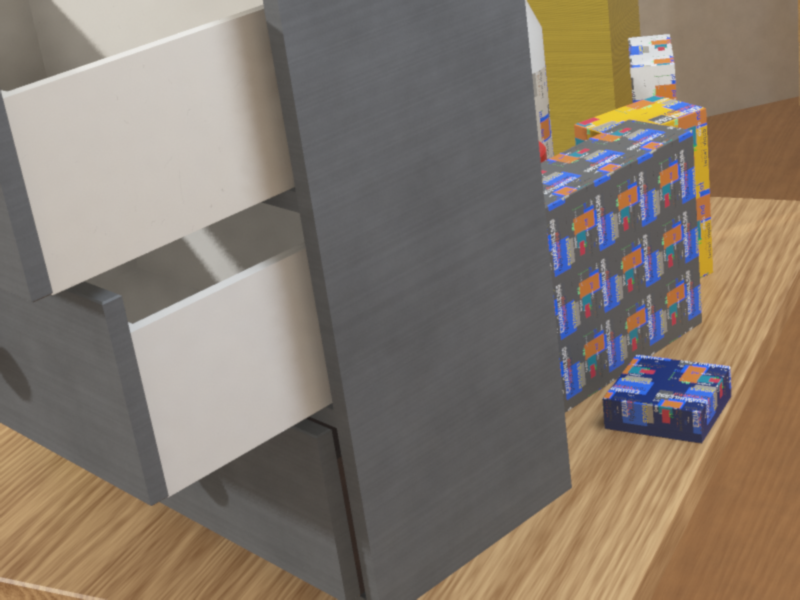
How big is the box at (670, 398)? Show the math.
Actual size ≈ 8.5 cm
Endpoints: (609, 390), (724, 406)
Size in the image = √((724 − 609)² + (406 − 390)²) = 116 px
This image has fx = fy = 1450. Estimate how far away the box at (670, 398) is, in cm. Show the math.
Depth = focal length × actual size ÷ size in the image = 1450 × 8.5 ÷ 116 = 106.2 cm
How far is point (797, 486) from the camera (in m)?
2.407
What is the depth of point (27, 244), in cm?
69.2
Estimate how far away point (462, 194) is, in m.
0.872
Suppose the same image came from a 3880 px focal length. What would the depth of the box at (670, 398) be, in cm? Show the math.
Depth = focal length × actual size ÷ size in the image = 3880 × 8.5 ÷ 116 = 284.3 cm
